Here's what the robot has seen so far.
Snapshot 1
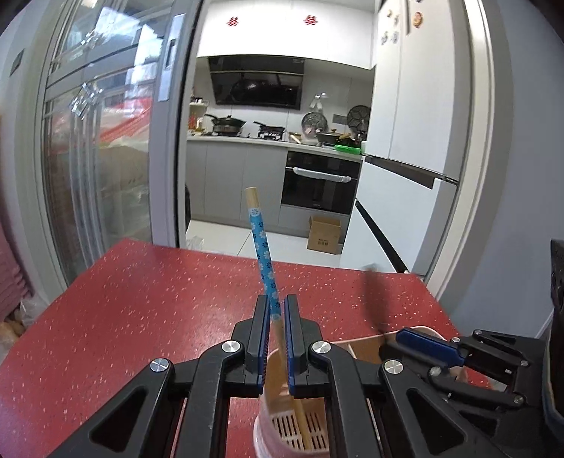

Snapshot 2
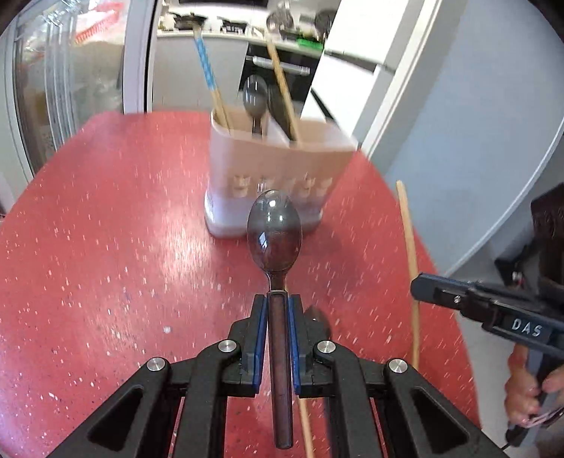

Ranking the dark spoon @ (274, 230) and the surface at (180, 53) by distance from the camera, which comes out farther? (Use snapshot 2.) I'd go with the surface at (180, 53).
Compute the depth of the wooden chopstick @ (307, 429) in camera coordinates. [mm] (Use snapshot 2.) Roughly 138 mm from the viewpoint.
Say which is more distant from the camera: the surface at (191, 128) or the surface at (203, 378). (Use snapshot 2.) the surface at (191, 128)
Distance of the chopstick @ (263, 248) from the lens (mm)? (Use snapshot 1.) Looks like 137 mm.
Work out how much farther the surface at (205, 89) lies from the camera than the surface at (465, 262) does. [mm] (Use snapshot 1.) My estimate is 1677 mm.
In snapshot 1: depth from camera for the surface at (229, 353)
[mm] I'd say 71 mm.
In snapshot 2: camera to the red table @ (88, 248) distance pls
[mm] Close to 193 mm.
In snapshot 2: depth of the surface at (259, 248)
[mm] Depth: 125 mm.
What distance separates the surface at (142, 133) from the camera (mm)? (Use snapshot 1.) Somewhere near 502 mm.
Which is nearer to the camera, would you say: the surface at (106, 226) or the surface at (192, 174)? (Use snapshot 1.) The surface at (106, 226), it seems.
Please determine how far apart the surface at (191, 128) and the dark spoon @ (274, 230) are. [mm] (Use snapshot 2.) 419 mm
